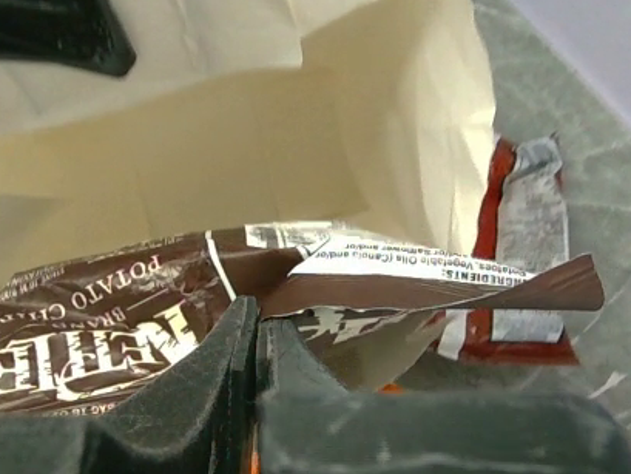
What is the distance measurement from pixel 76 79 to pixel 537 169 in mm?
384

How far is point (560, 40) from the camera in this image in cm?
60.1

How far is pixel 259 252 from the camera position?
157 millimetres

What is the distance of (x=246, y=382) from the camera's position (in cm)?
9.4

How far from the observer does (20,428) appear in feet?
0.108

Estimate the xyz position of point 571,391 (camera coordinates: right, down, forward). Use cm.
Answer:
(19.5, 11.8, 47.1)

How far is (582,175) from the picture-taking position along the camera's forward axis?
54.8 cm

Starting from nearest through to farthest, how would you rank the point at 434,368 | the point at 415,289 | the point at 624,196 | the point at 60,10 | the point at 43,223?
the point at 415,289, the point at 60,10, the point at 43,223, the point at 434,368, the point at 624,196

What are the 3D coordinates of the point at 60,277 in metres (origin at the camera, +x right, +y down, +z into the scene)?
(-0.070, 0.011, 0.163)

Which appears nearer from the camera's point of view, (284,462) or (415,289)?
(284,462)

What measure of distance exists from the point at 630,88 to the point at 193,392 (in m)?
0.583

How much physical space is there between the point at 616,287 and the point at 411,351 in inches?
15.99

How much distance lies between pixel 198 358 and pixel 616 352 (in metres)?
0.466

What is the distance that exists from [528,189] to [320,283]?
0.378m

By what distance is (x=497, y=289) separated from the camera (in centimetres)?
15.1

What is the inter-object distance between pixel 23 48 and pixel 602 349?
45.8 cm

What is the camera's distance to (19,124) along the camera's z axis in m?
0.215

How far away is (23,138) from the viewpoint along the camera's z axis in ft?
0.716

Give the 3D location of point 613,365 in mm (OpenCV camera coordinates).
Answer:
(231, 100, 481)

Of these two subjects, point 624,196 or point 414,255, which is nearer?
point 414,255

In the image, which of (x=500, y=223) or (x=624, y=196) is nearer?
(x=500, y=223)

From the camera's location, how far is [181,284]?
159mm

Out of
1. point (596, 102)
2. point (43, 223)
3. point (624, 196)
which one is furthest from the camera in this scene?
point (596, 102)
